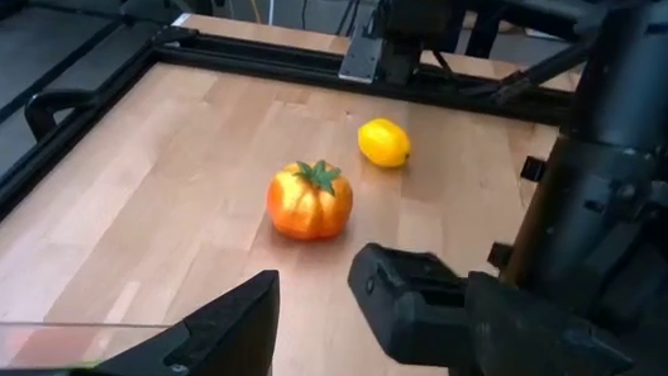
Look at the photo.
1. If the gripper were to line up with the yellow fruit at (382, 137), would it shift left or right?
From what I can see, right.
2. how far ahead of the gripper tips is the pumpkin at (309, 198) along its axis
Something like 25.3 cm.
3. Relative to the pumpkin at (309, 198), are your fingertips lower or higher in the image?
In the image, the fingertips appear lower than the pumpkin at (309, 198).
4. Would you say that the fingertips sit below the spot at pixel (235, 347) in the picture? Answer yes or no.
No.
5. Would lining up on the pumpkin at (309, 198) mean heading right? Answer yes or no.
No.
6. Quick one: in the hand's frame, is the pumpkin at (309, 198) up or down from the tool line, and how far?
You'd move 5.5 cm down.
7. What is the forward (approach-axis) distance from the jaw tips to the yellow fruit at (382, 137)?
The yellow fruit at (382, 137): 36.5 cm.
